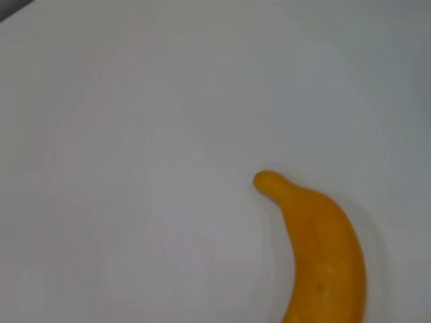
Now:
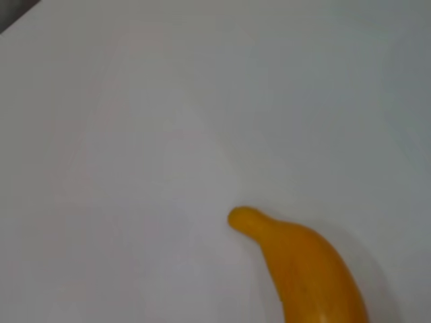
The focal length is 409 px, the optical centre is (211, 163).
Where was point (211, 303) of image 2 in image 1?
[216, 257]
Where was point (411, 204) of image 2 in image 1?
[398, 180]
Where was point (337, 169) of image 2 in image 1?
[336, 148]
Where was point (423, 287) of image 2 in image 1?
[404, 249]
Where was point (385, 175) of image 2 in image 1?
[378, 155]
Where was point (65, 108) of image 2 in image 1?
[85, 78]
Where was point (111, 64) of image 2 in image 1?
[132, 42]
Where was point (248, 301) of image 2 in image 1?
[249, 256]
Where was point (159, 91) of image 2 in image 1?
[177, 69]
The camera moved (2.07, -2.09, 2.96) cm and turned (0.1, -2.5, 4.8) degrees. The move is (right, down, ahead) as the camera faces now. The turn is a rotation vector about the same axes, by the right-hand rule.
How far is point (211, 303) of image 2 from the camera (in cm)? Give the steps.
In image 1: (216, 257)
Lens distortion: small
With the camera's turn undone = (216, 257) rotated by (-0.1, 2.5, -4.8) degrees = (242, 256)
Parallax in y = 256 - 303 = -47 px
Pixels from centre = 256 - 163 = 93 px
Depth = (focal length * move down - pixels from centre * move ahead) / parallax = (409 * (-2.09) - 93 * 2.96) / (-47) = (-854.81 - 275.28) / (-47) = -1130.09 / (-47) = 24.0 cm
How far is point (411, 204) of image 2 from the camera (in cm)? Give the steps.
In image 1: (398, 180)
Lens distortion: small
With the camera's turn undone = (398, 180) rotated by (-0.1, 2.5, -4.8) degrees = (421, 164)
Parallax in y = 164 - 204 = -40 px
Pixels from centre = 164 - 163 = 1 px
Depth = (focal length * move down - pixels from centre * move ahead) / parallax = (409 * (-2.09) - 1 * 2.96) / (-40) = (-854.81 - 2.96) / (-40) = -857.77 / (-40) = 21.4 cm
